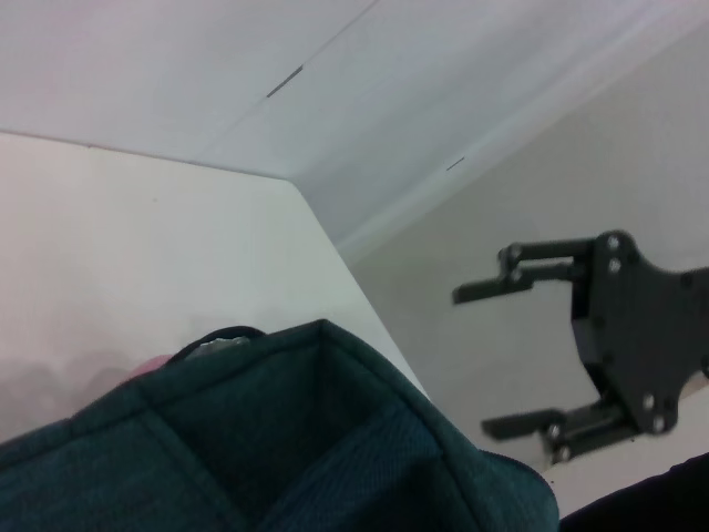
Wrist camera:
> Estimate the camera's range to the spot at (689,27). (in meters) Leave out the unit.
1.27
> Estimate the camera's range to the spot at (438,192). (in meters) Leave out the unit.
1.36
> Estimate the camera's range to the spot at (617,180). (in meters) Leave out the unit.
1.39
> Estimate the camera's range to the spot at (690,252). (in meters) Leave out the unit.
1.39
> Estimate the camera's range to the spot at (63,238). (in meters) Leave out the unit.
0.44
